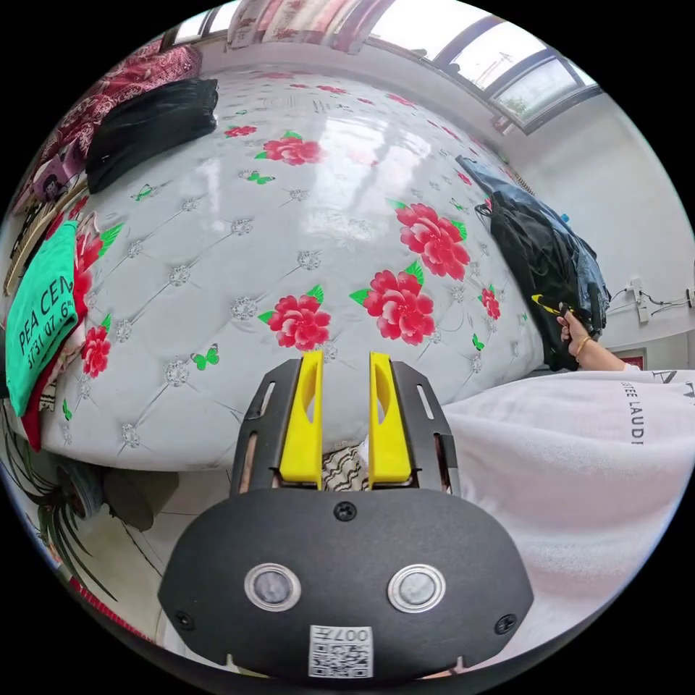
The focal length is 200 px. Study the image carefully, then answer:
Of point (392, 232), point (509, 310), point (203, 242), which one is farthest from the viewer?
point (509, 310)

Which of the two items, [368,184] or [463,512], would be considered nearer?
[463,512]

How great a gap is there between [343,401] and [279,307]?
12.8cm

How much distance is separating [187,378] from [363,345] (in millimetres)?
202

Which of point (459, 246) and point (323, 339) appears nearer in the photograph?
point (323, 339)

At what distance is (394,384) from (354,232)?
25.4cm

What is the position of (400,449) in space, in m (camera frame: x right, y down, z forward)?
(0.019, 0.035, 0.068)

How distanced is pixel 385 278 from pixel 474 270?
227mm

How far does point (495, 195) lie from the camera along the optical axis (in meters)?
0.402

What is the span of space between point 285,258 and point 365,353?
0.153 meters

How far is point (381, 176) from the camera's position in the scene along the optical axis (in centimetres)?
31.1

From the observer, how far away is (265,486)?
0.055 metres

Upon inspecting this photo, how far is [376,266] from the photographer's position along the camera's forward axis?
0.267 meters

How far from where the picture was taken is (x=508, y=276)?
0.405 m

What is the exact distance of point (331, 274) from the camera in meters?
0.245

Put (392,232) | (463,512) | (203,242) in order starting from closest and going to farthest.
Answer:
(463,512)
(203,242)
(392,232)

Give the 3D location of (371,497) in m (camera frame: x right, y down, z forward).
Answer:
(0.006, 0.041, 0.049)

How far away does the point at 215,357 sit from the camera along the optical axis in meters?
0.187

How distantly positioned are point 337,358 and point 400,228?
24.4 centimetres

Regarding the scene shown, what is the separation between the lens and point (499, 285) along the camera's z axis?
376 mm

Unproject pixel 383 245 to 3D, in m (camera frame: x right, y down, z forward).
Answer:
(0.051, -0.162, 0.278)

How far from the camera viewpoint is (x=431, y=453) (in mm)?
66

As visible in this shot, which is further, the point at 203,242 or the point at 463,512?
the point at 203,242
